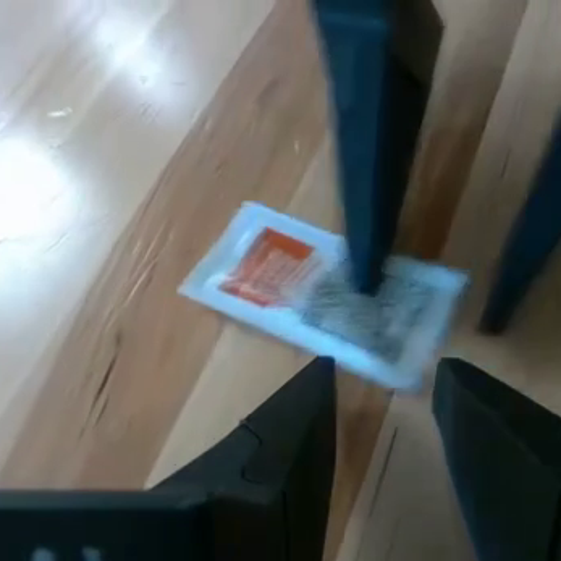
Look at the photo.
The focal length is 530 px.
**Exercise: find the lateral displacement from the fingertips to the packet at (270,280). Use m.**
Left 0.028 m

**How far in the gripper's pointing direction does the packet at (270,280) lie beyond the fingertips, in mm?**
20 mm

